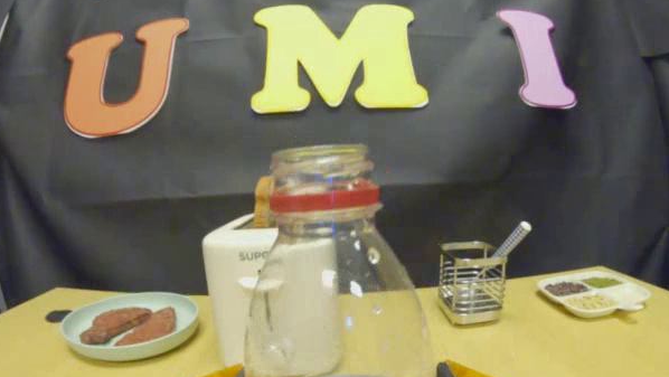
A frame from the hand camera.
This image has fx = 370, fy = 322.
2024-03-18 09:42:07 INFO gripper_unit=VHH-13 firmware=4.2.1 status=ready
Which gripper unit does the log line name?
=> VHH-13
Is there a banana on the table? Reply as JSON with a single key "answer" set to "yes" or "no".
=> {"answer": "no"}
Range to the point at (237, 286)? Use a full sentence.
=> From where the picture was taken, the point at (237, 286) is about 282 mm away.
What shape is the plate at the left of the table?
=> Round
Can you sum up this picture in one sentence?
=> A clear, empty-looking container stands in front of a white canister, a plate of food, a metal wire holder and a divided dish on a light wooden table, with colourful letters on a black cloth behind.
